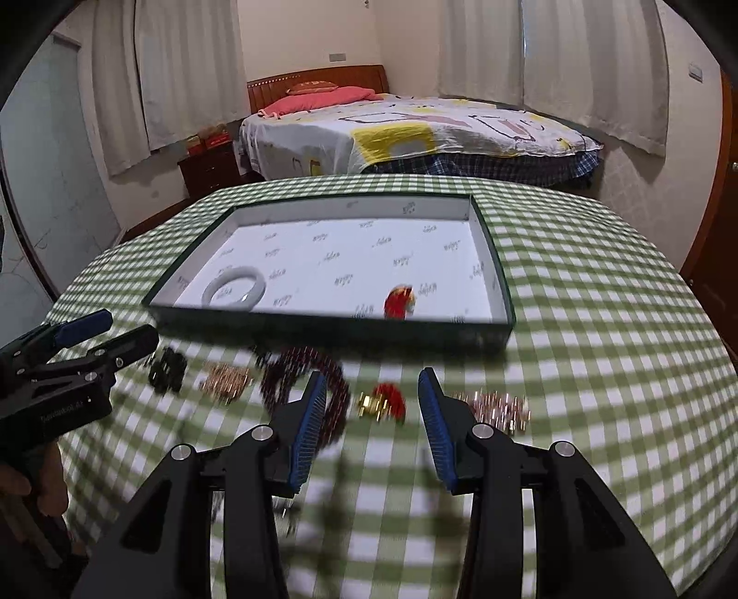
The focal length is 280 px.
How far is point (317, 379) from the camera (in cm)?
10.9
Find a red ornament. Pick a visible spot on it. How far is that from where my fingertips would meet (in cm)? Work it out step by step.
Where the fingertips would meet: at (374, 386), depth ≈ 12.9 cm
Red ornament: at (401, 300), depth ≈ 21.8 cm
Forward = object depth − fingertip depth = 21.8 − 12.9 = 8.9 cm
Right of the fingertips ≈ 2.1 cm
Down from the fingertips ≈ -4.2 cm
Distance = √(forward² + right² + down²) = √(8.9² + 2.1² + (-4.2)²) = 10.1 cm
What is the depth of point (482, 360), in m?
0.185
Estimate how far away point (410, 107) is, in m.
1.004
